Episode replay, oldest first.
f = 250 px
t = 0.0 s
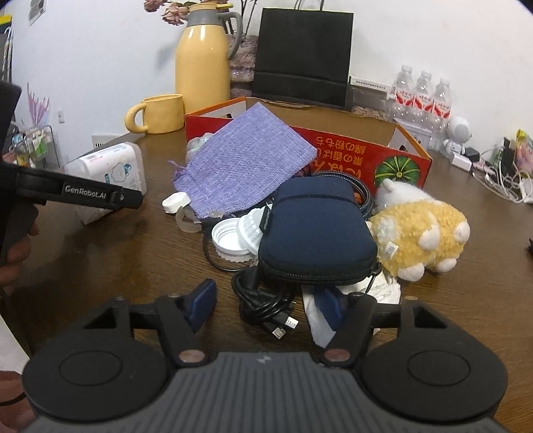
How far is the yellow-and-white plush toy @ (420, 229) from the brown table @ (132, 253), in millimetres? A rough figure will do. About 229 millimetres.
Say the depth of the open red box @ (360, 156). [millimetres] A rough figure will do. About 272 millimetres.
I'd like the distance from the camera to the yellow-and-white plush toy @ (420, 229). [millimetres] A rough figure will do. About 152 millimetres.
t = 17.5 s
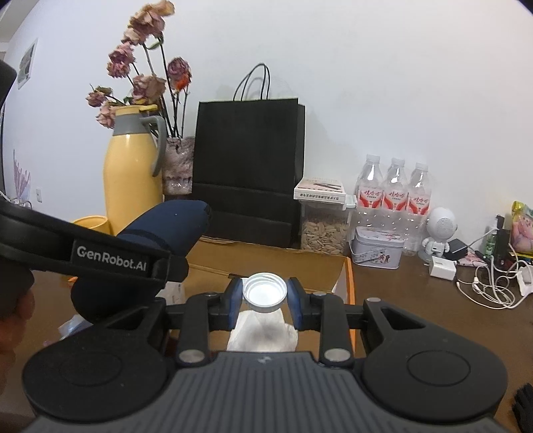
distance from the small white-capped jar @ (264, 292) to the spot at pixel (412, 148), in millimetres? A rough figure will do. About 556 millimetres.
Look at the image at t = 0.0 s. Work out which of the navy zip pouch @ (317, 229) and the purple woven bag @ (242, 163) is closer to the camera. The navy zip pouch.
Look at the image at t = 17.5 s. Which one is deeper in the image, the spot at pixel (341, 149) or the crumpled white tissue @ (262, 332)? The spot at pixel (341, 149).
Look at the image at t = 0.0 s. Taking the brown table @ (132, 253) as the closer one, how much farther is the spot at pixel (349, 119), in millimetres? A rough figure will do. About 255 millimetres.
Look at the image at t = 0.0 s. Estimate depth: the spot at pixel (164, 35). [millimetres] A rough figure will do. About 679 millimetres.
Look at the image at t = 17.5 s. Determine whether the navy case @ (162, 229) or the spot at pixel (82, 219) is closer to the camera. The navy case @ (162, 229).
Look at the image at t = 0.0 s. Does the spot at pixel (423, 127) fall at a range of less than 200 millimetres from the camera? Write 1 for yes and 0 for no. 0
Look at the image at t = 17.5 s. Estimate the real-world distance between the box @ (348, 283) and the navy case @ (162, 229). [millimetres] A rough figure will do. About 224 millimetres.
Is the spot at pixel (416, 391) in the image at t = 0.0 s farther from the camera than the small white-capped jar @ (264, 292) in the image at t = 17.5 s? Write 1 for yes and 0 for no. 0
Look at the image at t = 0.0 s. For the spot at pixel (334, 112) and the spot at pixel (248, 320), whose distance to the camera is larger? The spot at pixel (334, 112).
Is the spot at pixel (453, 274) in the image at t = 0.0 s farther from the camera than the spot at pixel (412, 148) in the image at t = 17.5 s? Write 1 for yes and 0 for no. 0
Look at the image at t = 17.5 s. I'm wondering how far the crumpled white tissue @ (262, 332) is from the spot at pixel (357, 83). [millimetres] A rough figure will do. About 567 millimetres.
